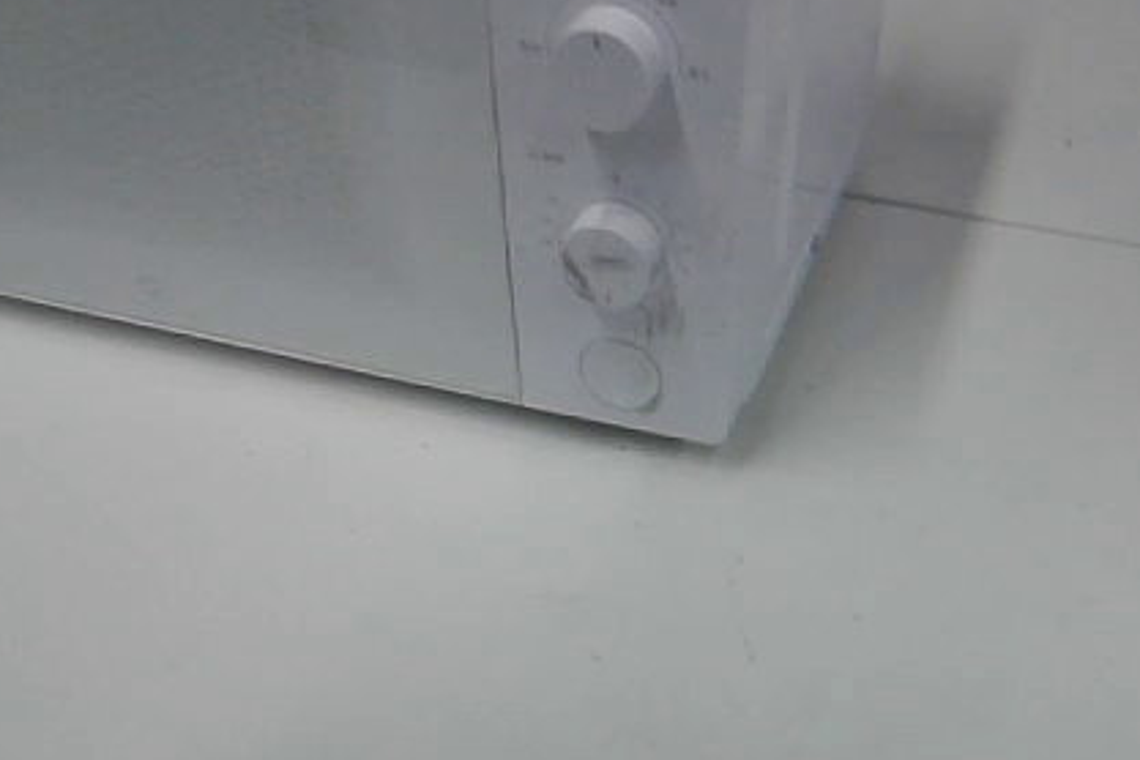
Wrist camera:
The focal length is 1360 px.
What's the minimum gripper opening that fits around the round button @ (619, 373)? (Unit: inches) 1.4in
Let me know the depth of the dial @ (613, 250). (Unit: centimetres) 50.4cm
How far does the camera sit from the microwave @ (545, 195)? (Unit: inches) 20.3in
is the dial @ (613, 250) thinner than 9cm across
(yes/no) yes
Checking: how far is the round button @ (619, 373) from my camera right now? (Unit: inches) 22.3in
